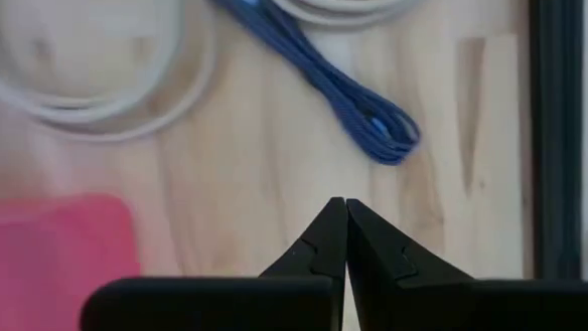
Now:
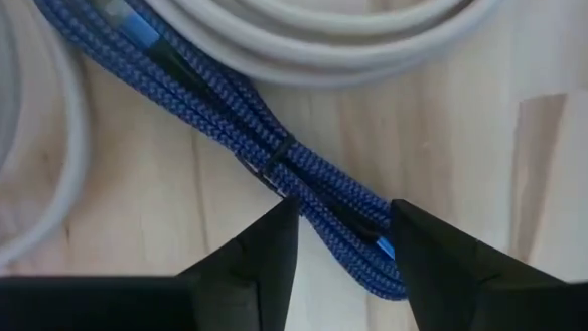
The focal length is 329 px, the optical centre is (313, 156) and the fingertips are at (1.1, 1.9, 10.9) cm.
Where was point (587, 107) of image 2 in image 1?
[499, 48]
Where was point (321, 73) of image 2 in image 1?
[339, 15]
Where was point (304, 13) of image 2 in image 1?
out of view
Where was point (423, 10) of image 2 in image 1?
out of view
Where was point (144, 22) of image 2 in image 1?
out of view
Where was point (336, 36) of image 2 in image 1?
out of view
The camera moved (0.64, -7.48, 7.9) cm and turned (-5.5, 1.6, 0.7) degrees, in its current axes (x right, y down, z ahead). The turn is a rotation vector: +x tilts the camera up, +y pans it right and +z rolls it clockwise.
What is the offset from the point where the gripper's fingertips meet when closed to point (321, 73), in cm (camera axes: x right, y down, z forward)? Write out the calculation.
In image 1: (339, 15)
Lens distortion: small
With the camera's turn undone = (339, 15) rotated by (5.5, -1.6, -0.7) degrees = (329, -24)
Shift in y = -24 - 73 = -97 px
Pixels from centre = -24 - 156 = -180 px
Depth = (focal length · move down - pixels from centre · move ahead) / shift = (329 · (-7.48) - (-180) · 7.9) / (-97) = (-2460.92 - (-1422)) / (-97) = -1038.92 / (-97) = 10.7 cm
Right of the camera = (x - centre x) · depth / focal length = (321 - 313) · 10.7 / 329 = 0.3 cm
Down from the camera = (y - centre y) · depth / focal length = (73 - 156) · 10.7 / 329 = -2.7 cm
From the fingertips = (right, down, depth) - fingertips = (0.3, -2.7, 10.7) - (1.1, 1.9, 10.9) = (-0.8, -4.6, -0.2) cm
Between the fingers? no
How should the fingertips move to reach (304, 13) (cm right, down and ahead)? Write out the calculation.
In image 1: out of view, so can't triangulate
Depth by eye ≈ 9.8 cm
Right of the camera = (x - centre x) · depth / focal length = (304 - 313) · 9.8 / 329 = -0.3 cm
Down from the camera = (y - centre y) · depth / focal length = (13 - 156) · 9.8 / 329 = -4.3 cm
From the fingertips = (right, down, depth) - fingertips = (-0.3, -4.3, 9.8) - (1.1, 1.9, 10.9) = (-1.4, -6.2, -1.1) cm
Between the fingers? no
